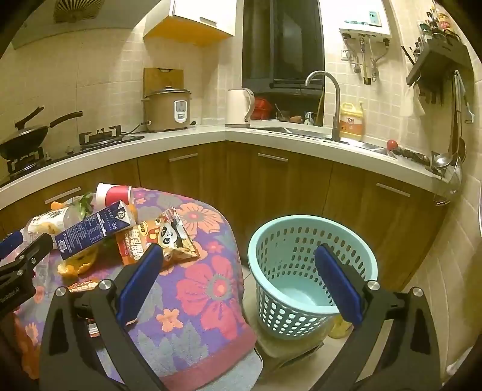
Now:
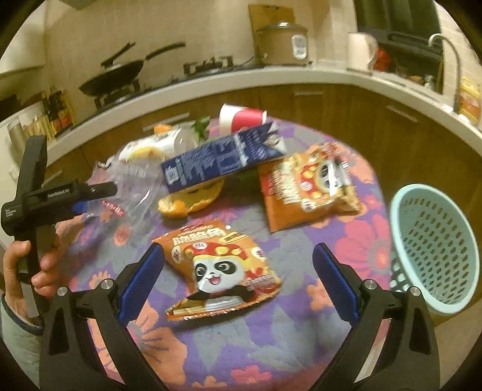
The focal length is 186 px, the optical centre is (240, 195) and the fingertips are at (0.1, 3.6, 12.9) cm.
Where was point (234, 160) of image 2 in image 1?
[98, 232]
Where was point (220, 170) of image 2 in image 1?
[91, 240]
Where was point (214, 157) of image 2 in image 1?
[86, 231]
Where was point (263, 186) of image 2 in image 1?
[120, 249]
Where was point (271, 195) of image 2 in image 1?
[127, 255]
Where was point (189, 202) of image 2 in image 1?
[76, 266]
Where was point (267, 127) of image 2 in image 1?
[117, 205]
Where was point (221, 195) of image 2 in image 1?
[97, 259]
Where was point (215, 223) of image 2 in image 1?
[93, 280]
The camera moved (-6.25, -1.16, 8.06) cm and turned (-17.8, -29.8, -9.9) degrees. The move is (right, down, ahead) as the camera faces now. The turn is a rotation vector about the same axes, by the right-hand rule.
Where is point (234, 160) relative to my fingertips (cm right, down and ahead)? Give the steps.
Match in image 1: (98, 232)
Lens distortion: too large to triangulate
Depth by eye ≈ 18.3 cm
Right of the camera = (x − centre x) × depth / focal length = (234 − 240) × 18.3 / 186 = -0.6 cm
Down from the camera = (y − centre y) × depth / focal length = (160 − 195) × 18.3 / 186 = -3.4 cm
Offset = (right, down, depth) − fingertips = (-0.6, -3.4, 18.3) − (0.1, 3.6, 12.9) = (-0.7, -7.0, 5.4) cm
Between the fingers? no
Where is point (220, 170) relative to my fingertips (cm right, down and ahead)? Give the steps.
Match in image 1: (91, 240)
Lens distortion: too large to triangulate
Depth by eye ≈ 18.5 cm
Right of the camera = (x − centre x) × depth / focal length = (220 − 240) × 18.5 / 186 = -2.0 cm
Down from the camera = (y − centre y) × depth / focal length = (170 − 195) × 18.5 / 186 = -2.5 cm
Offset = (right, down, depth) − fingertips = (-2.0, -2.5, 18.5) − (0.1, 3.6, 12.9) = (-2.1, -6.1, 5.6) cm
Between the fingers? no
